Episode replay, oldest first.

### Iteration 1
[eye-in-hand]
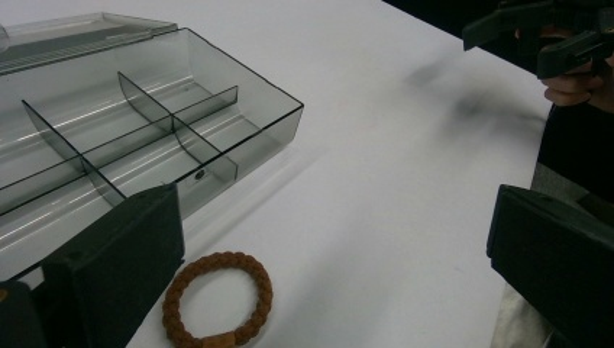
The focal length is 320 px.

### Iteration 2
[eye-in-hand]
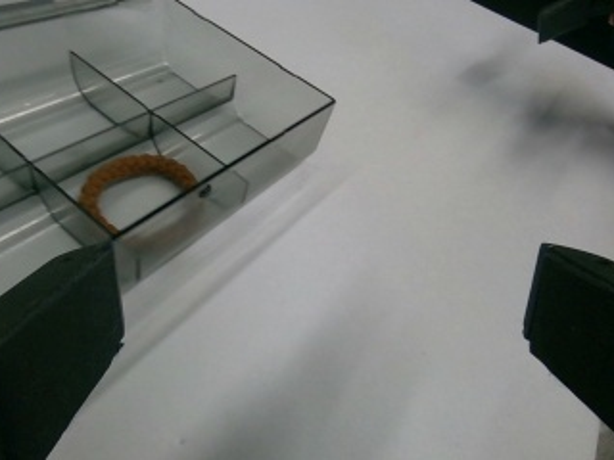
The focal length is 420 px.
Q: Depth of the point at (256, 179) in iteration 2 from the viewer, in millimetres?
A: 189 mm
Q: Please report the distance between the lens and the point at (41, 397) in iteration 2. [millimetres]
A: 60 mm
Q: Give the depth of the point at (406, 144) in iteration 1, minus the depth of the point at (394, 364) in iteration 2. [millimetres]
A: 119 mm
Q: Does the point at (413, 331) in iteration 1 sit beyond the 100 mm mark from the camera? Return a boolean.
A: True
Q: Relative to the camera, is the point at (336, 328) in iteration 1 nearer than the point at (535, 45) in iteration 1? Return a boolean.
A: True
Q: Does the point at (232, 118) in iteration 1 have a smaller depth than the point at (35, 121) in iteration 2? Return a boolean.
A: False
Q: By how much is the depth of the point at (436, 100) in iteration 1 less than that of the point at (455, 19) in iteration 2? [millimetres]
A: 97 mm
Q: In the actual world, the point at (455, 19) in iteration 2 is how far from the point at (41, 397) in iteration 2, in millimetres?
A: 514 mm
